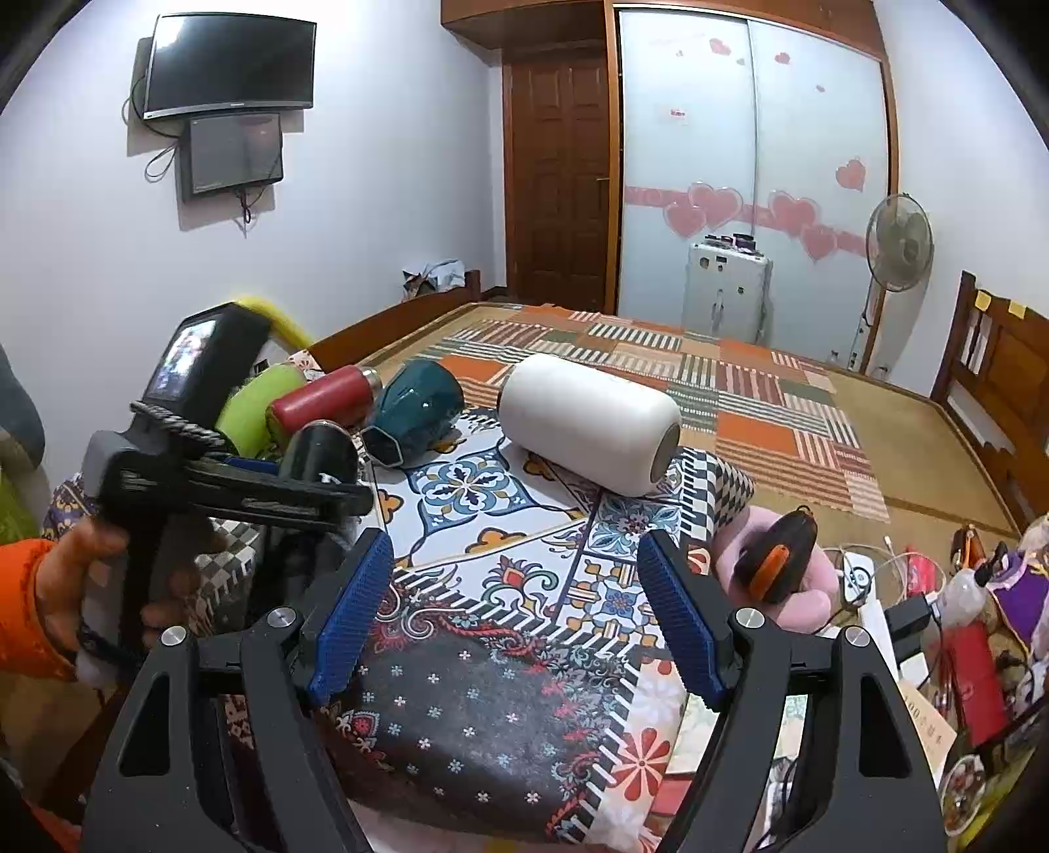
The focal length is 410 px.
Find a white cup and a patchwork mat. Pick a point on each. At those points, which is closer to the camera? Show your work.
White cup: pixel (591, 427), depth ≈ 28.3 cm
Patchwork mat: pixel (754, 407), depth ≈ 81.2 cm
Depths: 28.3 < 81.2
Answer: white cup
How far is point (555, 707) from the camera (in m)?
0.170
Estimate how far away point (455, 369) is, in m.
0.992
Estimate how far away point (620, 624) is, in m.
0.212
